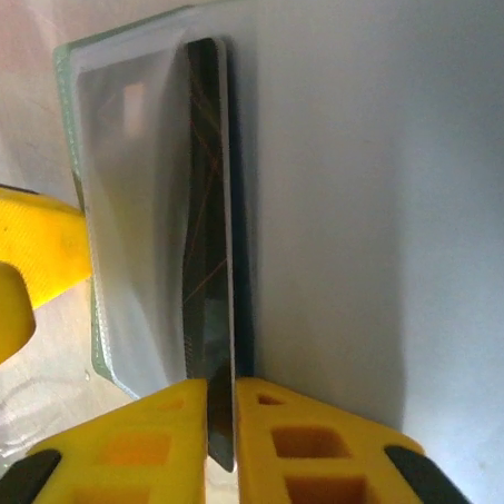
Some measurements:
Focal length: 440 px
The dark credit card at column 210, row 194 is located 4.5 centimeters from the end effector's fingertips.
